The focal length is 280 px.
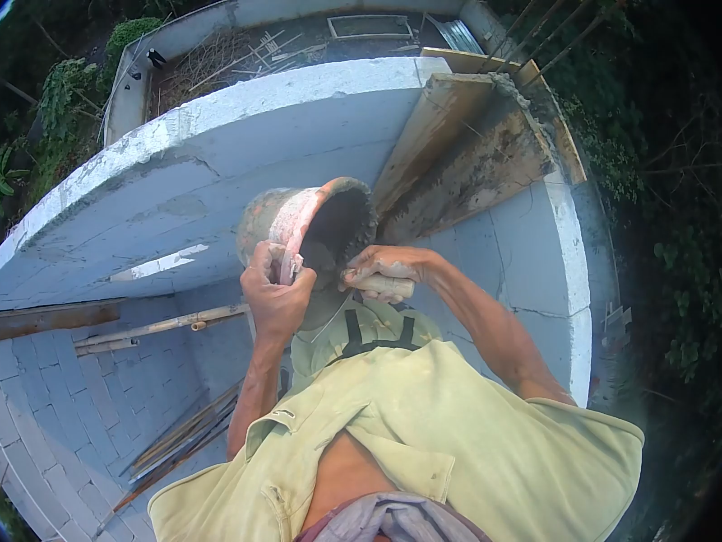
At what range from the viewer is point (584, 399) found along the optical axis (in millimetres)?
390

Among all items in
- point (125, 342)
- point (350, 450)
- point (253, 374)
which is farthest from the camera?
point (125, 342)

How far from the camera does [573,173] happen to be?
1.201ft

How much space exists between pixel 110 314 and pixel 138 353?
1.576 feet

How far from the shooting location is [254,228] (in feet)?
1.259

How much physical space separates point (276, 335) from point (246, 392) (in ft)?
0.342

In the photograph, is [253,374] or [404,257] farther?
[404,257]

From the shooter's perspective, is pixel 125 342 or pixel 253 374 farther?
pixel 125 342

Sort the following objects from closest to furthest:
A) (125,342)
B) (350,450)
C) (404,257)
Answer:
(350,450), (404,257), (125,342)

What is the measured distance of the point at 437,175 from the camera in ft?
2.337

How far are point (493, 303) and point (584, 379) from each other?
0.994 feet

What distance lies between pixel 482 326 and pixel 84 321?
100.31 inches

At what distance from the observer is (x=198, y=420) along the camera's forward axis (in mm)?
2234

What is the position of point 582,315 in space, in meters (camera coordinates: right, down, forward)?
(0.410, 0.082, 0.388)

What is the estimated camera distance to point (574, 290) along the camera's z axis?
383mm

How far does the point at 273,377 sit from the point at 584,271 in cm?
55.4

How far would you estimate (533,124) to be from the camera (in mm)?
333

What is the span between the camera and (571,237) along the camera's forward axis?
15.14 inches

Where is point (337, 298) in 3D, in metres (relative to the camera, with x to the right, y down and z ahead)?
(-0.043, 0.050, 0.510)

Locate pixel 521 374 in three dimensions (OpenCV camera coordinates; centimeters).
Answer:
(23.1, 14.6, 33.0)

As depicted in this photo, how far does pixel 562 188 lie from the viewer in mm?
390

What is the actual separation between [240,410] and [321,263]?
28.8 centimetres
